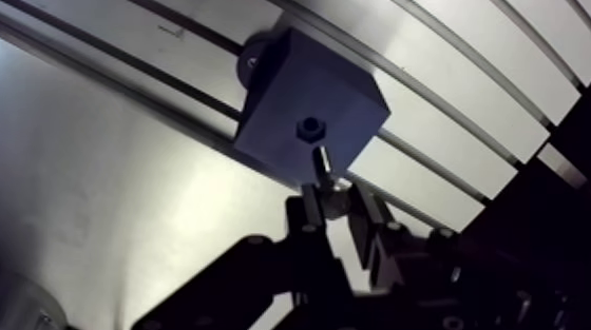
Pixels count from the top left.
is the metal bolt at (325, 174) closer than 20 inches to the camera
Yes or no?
yes
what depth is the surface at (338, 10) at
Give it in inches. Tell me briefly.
11.0 inches, roughly.
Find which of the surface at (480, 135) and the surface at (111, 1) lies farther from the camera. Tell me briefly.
I think the surface at (480, 135).
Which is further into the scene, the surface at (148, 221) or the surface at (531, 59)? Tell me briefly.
The surface at (148, 221) sits farther back.
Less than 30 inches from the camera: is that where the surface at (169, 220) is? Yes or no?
yes
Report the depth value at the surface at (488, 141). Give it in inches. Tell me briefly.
Depth: 13.7 inches.
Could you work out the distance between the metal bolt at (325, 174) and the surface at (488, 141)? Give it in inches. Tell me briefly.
About 9.0 inches, straight-line.
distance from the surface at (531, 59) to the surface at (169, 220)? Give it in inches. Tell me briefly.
It's about 14.3 inches.
